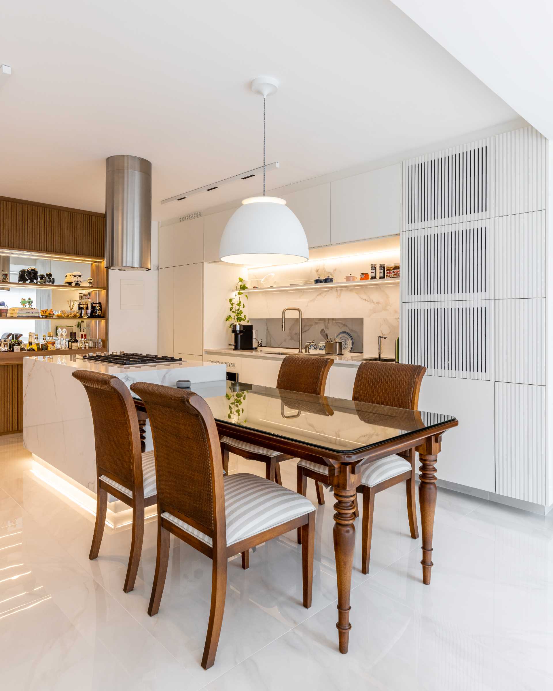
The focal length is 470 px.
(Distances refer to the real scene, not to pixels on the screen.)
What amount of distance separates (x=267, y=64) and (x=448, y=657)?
2.69 m

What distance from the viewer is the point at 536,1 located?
5.06 ft

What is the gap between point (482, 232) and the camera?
312 cm

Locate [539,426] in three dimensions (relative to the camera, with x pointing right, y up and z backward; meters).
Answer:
(1.61, -0.49, -2.87)

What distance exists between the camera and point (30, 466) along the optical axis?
3.82 m

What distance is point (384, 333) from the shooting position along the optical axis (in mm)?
4391

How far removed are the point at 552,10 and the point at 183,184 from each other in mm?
3313

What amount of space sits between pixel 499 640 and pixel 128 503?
1.57 m

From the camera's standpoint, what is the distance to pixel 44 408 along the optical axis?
3.56 meters

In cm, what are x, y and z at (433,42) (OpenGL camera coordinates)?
(72, 139, -214)

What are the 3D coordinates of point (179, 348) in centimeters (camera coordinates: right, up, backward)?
(-115, -4, -561)

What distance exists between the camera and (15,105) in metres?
2.82

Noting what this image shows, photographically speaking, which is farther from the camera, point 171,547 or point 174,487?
point 171,547

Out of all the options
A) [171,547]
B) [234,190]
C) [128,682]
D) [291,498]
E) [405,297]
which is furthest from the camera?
[234,190]

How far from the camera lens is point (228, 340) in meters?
5.55

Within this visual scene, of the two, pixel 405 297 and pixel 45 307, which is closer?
pixel 405 297

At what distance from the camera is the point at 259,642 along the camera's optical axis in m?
1.72

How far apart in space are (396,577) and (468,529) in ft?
2.53

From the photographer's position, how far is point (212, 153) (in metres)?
3.56

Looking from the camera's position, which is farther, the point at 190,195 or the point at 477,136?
the point at 190,195

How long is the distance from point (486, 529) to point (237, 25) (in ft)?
9.54

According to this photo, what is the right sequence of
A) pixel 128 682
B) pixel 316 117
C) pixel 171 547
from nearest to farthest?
pixel 128 682 → pixel 171 547 → pixel 316 117

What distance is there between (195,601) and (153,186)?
3.65m
